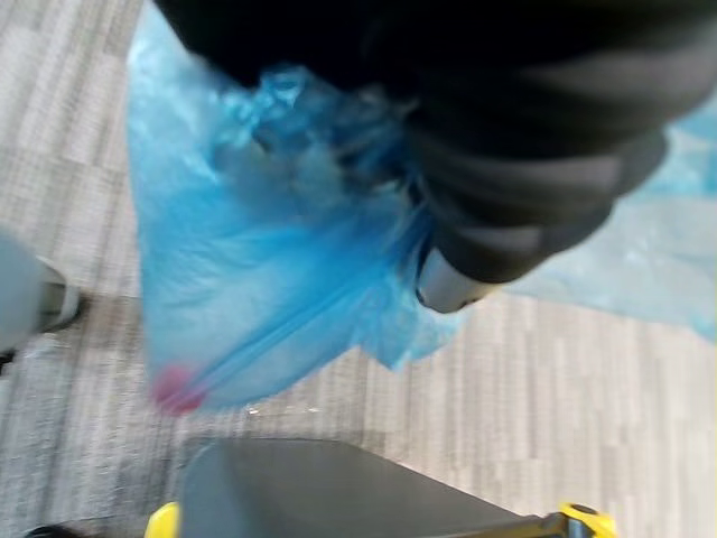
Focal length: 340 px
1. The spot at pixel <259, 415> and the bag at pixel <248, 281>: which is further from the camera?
the spot at pixel <259, 415>
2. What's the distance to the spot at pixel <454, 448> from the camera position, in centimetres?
~69.6 cm
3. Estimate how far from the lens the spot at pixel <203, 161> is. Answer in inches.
~4.3 in
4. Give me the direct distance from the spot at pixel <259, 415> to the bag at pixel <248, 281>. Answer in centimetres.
~46.3 cm
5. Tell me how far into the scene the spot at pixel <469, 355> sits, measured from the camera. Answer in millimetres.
~757 mm
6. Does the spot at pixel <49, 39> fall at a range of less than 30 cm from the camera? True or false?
false
